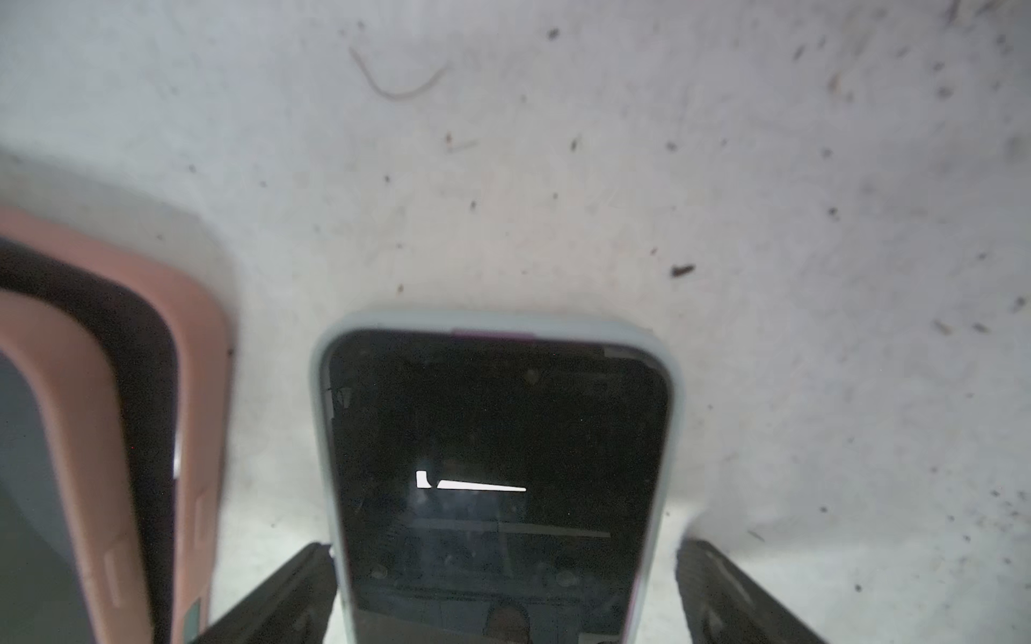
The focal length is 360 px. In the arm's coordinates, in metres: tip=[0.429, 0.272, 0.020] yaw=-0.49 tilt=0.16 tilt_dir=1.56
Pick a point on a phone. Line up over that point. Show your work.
Phone: at (495, 437)
Spot straight below the gripper: (511, 543)
Error right in the picture ≈ -0.004 m
Error up in the picture ≈ 0.033 m
Picture right, in the arm's axes = (cos(yaw), sin(yaw)) = (cos(-0.49), sin(-0.49)) = (0.882, -0.471)
Picture up, in the arm's axes = (-sin(yaw), cos(yaw)) = (0.471, 0.882)
Move = error right × picture right + error up × picture up = -0.004 × (0.882, -0.471) + 0.033 × (0.471, 0.882) = (0.012, 0.031) m
New position = tip + move = (0.429, 0.272) + (0.012, 0.031) = (0.441, 0.303) m
Distance to move = √(0.012² + 0.031²) = 0.033 m
Lined up before the move (within 0.02 m)? 0.033 ≥ 0.02, so no
